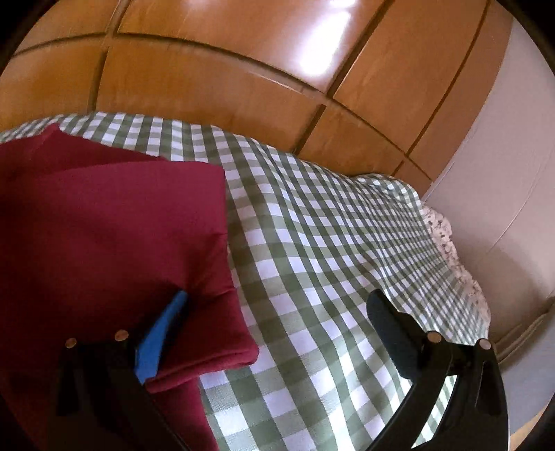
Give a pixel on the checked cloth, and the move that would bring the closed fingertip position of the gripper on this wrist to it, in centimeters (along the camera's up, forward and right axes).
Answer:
(330,243), offset (2.5, 11.8, 6.7)

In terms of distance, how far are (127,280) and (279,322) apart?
101mm

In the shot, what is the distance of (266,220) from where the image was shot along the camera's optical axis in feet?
0.681

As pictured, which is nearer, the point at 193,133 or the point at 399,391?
the point at 399,391

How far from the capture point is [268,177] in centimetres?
25.3

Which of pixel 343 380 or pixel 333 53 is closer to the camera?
pixel 343 380

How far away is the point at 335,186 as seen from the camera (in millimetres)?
364

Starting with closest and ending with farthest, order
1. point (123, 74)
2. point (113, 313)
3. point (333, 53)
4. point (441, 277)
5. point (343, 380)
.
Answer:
point (113, 313) < point (343, 380) < point (123, 74) < point (333, 53) < point (441, 277)

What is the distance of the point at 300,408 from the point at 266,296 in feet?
0.270

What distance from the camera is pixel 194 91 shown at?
10.82 inches

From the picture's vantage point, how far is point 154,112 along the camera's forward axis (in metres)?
0.273

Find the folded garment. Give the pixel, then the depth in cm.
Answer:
(104,236), 10.6 cm

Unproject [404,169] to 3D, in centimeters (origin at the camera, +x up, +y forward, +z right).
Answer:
(20.6, 58.9, 43.3)

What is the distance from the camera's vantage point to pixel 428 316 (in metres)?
0.241

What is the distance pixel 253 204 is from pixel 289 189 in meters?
0.084

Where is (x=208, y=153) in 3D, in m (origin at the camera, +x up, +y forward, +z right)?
(0.100, 0.251, -0.079)

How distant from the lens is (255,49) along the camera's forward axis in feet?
0.818

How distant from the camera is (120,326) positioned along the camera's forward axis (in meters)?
0.091

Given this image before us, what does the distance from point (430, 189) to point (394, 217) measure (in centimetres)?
51.9
